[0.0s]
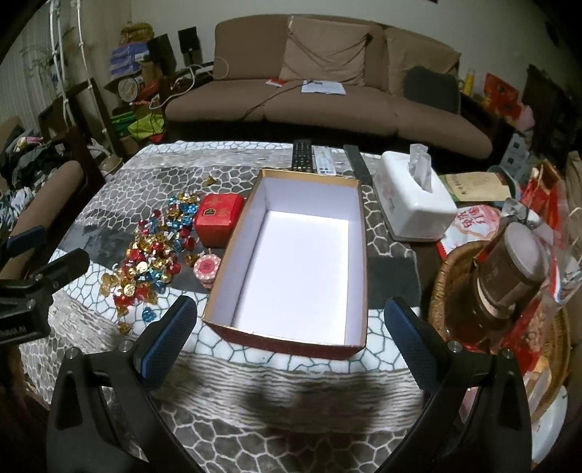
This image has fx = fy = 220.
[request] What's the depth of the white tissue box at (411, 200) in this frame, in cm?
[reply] 31.3 centimetres
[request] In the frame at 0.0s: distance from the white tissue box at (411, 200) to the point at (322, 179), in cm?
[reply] 14.7 centimetres
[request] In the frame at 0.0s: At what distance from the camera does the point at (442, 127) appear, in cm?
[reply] 83.0 centimetres
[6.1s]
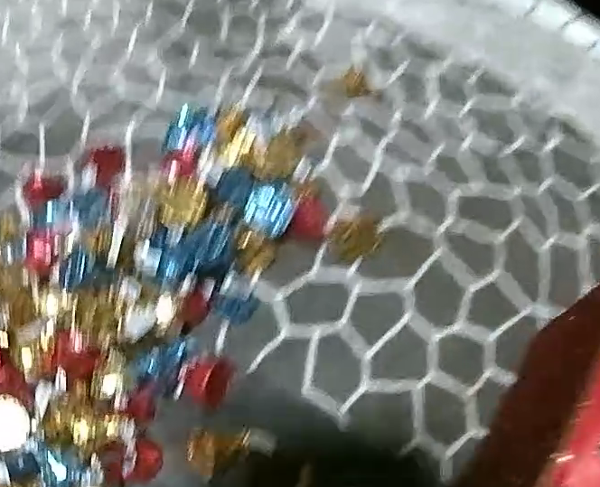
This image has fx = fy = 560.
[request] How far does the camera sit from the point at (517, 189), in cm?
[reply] 30.4 centimetres
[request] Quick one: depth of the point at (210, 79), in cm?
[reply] 32.9 centimetres
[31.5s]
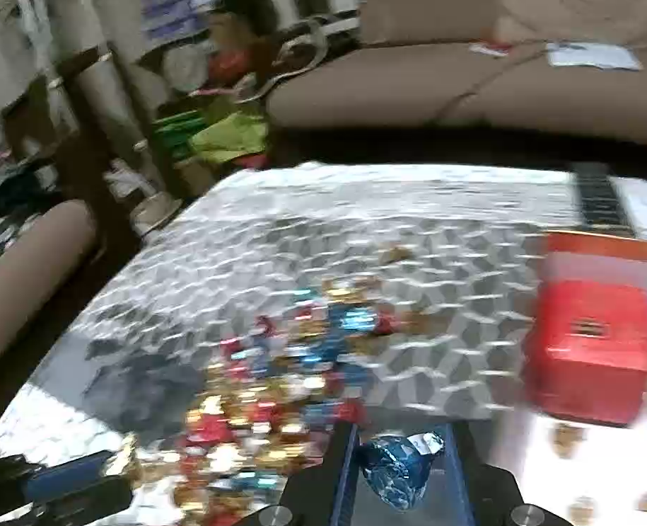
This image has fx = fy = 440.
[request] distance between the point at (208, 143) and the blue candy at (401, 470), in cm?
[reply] 153.0 centimetres
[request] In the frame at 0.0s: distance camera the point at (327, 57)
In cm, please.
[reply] 102.6 centimetres
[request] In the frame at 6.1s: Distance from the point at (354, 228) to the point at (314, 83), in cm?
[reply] 10.2 centimetres
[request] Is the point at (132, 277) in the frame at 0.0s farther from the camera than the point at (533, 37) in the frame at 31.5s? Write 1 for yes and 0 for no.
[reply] 0
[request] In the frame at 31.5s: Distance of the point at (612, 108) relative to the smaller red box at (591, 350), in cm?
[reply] 76.6 centimetres
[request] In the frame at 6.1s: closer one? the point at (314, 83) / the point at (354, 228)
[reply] the point at (354, 228)
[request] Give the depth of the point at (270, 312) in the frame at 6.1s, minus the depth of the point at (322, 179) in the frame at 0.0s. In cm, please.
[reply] -8.5 centimetres
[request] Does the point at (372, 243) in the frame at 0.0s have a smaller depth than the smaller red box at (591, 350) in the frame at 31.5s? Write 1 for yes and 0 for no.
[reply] 0
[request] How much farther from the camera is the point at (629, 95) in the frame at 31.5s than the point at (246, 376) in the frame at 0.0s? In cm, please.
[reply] 45.4 centimetres
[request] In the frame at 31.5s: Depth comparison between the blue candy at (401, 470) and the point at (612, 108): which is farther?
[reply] the point at (612, 108)
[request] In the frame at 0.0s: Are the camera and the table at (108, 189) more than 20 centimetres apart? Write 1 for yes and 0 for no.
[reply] 1
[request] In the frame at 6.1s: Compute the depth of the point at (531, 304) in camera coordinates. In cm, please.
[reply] 27.3 centimetres
